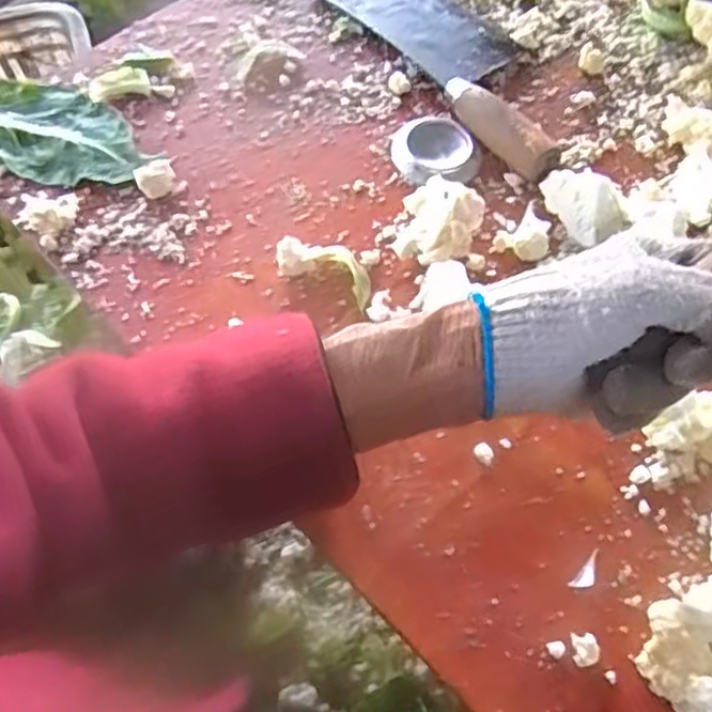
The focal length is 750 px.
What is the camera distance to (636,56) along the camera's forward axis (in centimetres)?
56.3

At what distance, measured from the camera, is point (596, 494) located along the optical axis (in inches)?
16.03

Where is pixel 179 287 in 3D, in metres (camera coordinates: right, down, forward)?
(-0.110, -0.043, 0.470)

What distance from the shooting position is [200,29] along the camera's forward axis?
582 millimetres

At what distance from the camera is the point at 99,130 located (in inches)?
20.87

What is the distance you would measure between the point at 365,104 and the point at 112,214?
194 mm

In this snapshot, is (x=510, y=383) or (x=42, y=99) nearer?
(x=510, y=383)

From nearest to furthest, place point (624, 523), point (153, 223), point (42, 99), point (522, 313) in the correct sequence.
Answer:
point (522, 313)
point (624, 523)
point (153, 223)
point (42, 99)

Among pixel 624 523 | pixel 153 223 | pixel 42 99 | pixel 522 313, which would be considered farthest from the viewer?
pixel 42 99

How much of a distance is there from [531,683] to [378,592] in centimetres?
8.6

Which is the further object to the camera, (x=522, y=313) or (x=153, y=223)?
(x=153, y=223)

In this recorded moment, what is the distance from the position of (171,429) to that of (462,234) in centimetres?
22.5

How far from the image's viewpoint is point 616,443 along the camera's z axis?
0.419 meters

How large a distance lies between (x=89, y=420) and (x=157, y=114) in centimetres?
29.9

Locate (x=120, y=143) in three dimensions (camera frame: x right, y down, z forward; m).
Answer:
(-0.162, -0.146, 0.523)

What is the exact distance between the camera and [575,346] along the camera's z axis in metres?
0.309

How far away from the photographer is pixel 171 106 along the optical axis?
1.782ft

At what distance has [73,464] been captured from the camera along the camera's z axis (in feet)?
1.012

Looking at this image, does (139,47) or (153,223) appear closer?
(153,223)

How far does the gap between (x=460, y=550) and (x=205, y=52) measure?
412mm

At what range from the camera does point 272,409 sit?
0.322 meters

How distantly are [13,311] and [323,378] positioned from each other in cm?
42.3

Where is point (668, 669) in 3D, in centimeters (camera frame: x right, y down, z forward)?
(14.6, 14.7, 34.2)
